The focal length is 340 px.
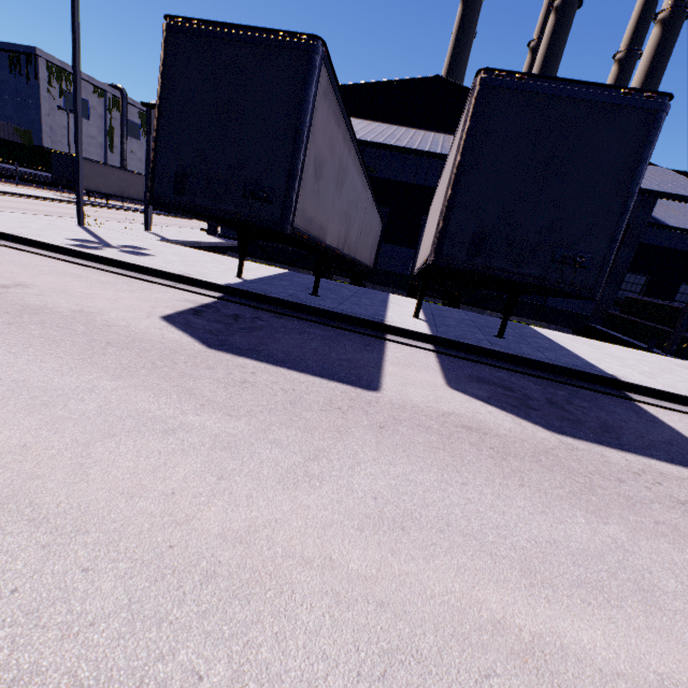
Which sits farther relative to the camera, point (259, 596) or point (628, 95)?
point (628, 95)

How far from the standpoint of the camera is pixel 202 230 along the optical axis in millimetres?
24438

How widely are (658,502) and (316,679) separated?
392cm

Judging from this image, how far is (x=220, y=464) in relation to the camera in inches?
110

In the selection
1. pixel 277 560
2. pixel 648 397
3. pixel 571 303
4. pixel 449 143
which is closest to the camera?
pixel 277 560

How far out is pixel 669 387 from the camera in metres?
7.41

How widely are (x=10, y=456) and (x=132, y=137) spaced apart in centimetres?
7462

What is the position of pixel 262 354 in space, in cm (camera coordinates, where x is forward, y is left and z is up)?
(527, 124, -16)

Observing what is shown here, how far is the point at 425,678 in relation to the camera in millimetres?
1675

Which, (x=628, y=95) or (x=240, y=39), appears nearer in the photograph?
(x=628, y=95)

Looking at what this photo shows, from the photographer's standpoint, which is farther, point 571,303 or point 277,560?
point 571,303

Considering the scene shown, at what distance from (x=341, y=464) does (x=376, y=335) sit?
459 cm

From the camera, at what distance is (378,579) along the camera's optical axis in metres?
2.12

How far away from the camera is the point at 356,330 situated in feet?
24.7

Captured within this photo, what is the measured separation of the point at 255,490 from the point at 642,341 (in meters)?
18.2

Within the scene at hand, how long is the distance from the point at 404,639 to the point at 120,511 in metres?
1.87

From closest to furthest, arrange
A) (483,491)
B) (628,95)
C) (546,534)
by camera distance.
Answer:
(546,534) → (483,491) → (628,95)

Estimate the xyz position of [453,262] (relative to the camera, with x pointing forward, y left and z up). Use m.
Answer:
(5.52, -1.75, 1.30)

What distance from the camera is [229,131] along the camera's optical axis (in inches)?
218

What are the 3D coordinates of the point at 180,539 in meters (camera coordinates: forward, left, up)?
(2.11, 1.01, -1.20)

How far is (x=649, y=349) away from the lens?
1432 cm

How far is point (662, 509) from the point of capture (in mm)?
3465

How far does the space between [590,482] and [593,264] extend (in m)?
3.27
